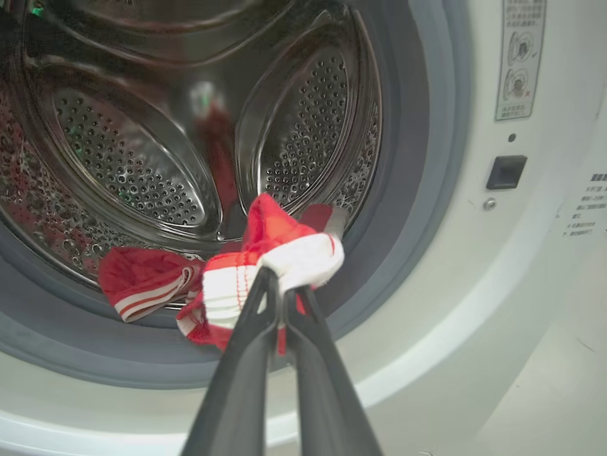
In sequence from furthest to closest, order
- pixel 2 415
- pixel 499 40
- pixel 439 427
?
1. pixel 439 427
2. pixel 2 415
3. pixel 499 40

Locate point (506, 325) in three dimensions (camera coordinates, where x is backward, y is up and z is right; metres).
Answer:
(-0.232, -0.071, 0.147)

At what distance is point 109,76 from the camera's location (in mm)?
391

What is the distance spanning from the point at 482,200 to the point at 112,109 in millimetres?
454

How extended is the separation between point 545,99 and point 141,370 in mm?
293

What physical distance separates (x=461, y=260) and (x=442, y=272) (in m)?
0.014

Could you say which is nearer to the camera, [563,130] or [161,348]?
[563,130]

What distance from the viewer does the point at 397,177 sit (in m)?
0.183

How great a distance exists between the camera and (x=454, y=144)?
6.46 inches

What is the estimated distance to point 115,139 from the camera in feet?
1.366

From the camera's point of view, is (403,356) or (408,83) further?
(403,356)

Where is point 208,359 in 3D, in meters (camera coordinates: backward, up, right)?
(-0.222, -0.096, -0.069)

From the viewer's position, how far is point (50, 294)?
20.4 cm

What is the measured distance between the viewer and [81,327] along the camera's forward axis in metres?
0.204

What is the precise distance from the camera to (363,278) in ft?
0.679

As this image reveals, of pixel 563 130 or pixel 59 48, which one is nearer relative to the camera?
pixel 563 130

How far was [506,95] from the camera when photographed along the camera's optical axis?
158mm

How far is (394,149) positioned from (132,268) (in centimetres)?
22.5

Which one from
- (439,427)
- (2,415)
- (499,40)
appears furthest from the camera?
(439,427)

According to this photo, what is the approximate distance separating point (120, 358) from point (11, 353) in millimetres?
62

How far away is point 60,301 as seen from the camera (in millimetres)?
206

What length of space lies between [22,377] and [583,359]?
0.854 metres

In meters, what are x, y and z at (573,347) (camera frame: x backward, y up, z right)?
(-0.634, -0.239, 0.541)
